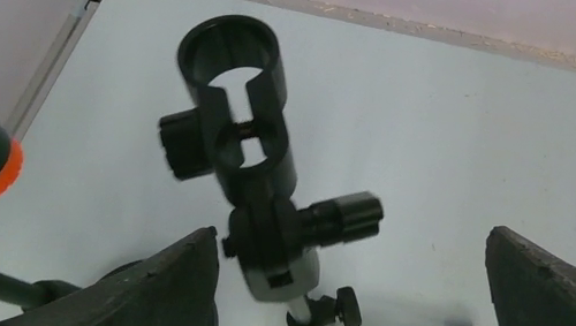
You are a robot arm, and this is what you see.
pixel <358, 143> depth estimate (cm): 45.0
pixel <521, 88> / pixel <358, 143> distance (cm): 16.9
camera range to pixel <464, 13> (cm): 47.5
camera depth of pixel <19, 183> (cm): 47.0
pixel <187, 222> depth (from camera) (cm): 43.7
